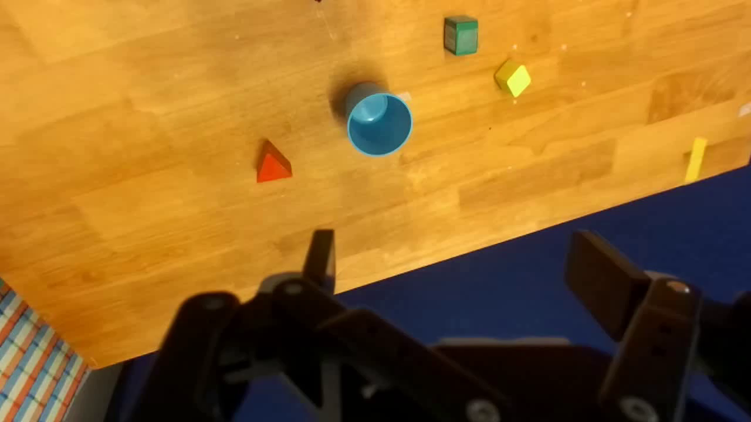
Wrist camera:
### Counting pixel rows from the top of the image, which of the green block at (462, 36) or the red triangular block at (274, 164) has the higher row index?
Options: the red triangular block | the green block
the red triangular block

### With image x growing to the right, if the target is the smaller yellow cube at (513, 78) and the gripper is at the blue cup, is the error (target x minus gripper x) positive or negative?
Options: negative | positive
positive

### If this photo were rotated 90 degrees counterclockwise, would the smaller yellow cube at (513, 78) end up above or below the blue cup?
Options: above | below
above

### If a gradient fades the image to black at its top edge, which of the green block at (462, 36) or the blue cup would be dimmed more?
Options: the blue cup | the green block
the green block

